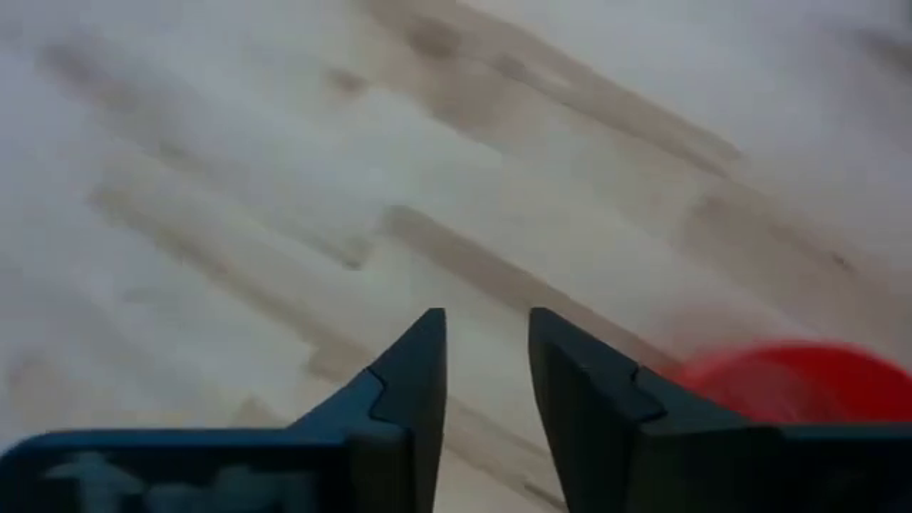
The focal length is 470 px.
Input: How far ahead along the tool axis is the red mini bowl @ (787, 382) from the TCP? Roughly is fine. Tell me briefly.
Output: 0.07 m.
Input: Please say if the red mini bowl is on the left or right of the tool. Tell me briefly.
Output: Hmm, right.
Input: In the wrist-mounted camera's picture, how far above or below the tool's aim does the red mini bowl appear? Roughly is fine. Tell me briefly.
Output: A correction of 0.07 m down.
